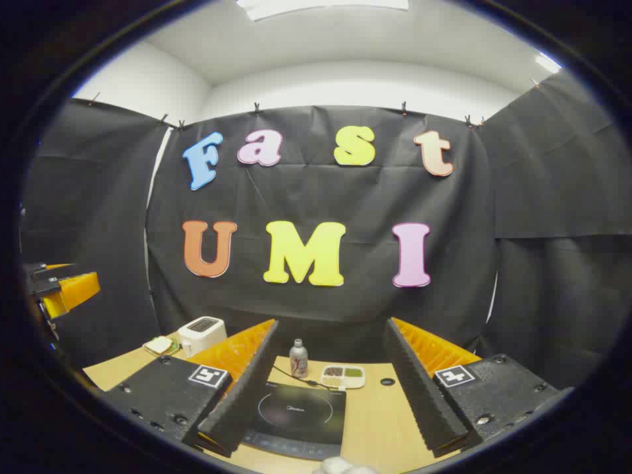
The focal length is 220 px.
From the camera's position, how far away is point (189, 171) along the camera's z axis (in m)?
1.05

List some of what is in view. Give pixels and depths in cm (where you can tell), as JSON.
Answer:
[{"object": "small bottle", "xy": [299, 357], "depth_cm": 62.8}, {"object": "cooktop", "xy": [299, 415]}, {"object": "compartment dish", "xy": [342, 376], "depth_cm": 62.8}]

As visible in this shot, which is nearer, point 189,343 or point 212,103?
point 189,343

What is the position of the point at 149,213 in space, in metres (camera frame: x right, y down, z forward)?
(-1.050, -0.173, 1.020)

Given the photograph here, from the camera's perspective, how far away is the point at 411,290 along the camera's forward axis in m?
0.82

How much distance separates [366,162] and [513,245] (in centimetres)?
83.3

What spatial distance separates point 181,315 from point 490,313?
5.424 ft

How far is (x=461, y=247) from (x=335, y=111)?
1.07 m

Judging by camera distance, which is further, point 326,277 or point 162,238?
point 162,238

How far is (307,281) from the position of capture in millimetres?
903

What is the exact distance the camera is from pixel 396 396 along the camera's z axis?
1.537ft

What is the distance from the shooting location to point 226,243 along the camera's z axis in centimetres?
97.5

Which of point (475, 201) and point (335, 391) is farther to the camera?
point (475, 201)

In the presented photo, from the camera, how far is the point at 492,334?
25.21 inches

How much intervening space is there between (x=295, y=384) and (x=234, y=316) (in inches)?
19.44

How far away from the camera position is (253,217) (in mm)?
982

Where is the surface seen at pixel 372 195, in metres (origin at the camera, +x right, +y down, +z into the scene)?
(0.253, -0.217, 0.930)

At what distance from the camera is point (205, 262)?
0.98 m
